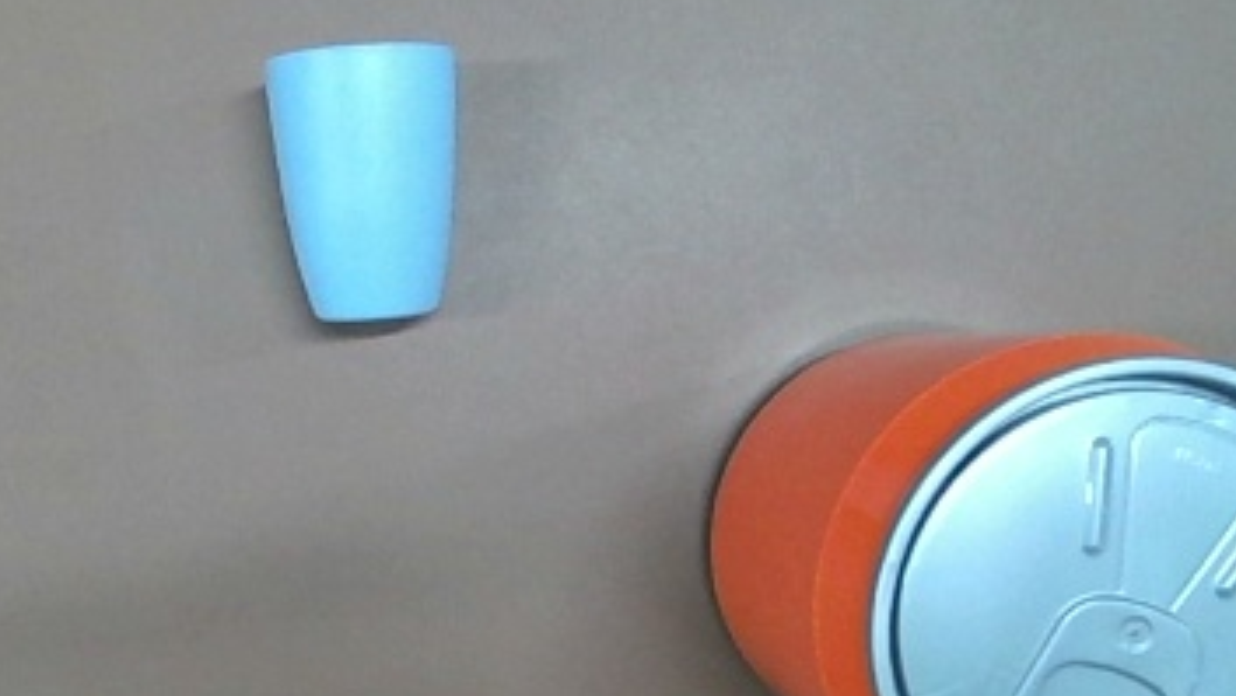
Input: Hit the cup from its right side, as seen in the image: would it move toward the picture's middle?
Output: no
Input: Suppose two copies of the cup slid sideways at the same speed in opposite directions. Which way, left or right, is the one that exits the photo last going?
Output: right
